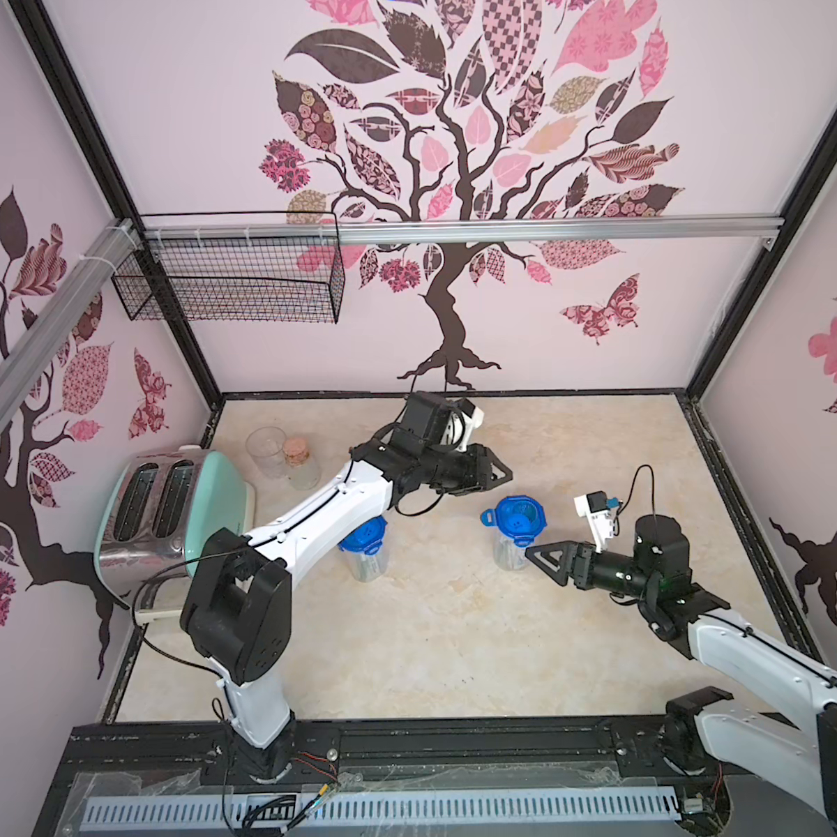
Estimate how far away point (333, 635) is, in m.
0.878
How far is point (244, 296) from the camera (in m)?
0.861
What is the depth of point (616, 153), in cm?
86.8
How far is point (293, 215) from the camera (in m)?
0.938
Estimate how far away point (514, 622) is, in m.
0.888
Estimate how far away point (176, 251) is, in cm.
94.6
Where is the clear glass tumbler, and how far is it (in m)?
(266, 445), 1.093 m
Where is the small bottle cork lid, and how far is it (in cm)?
(304, 473), 105.1 cm
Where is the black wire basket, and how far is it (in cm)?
(306, 280), 82.1 cm
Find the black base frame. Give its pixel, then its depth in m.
(600, 752), 0.765 m
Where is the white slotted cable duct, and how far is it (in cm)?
(100, 817), 71.0 cm
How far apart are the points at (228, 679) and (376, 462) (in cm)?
27.6
